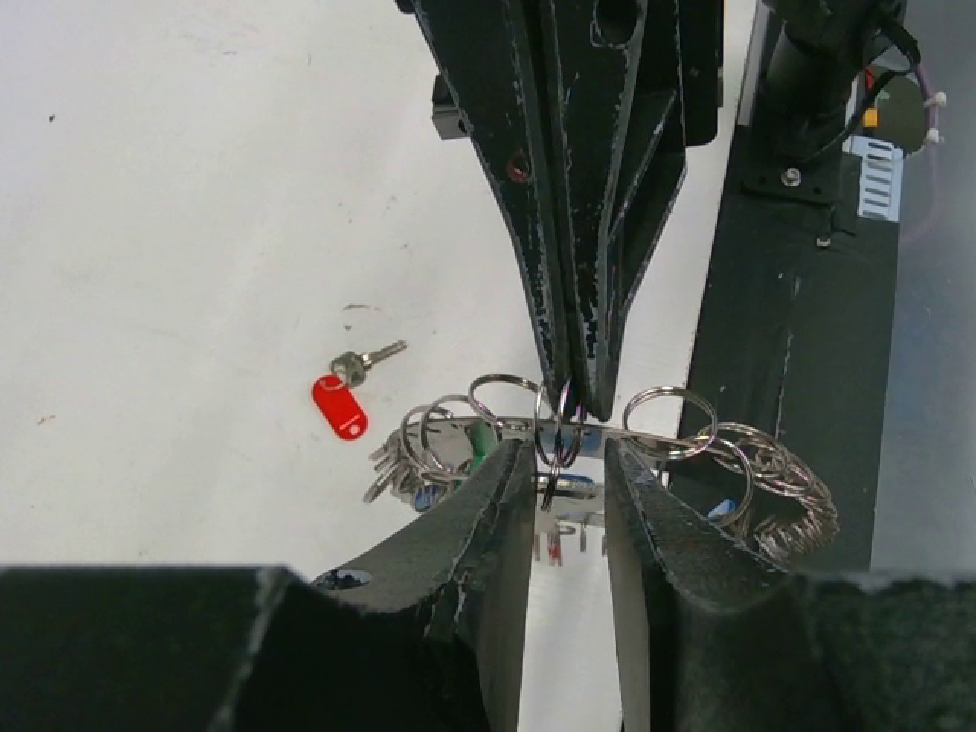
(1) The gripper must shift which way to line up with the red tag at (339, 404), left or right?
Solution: left
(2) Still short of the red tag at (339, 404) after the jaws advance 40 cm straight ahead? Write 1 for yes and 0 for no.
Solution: 0
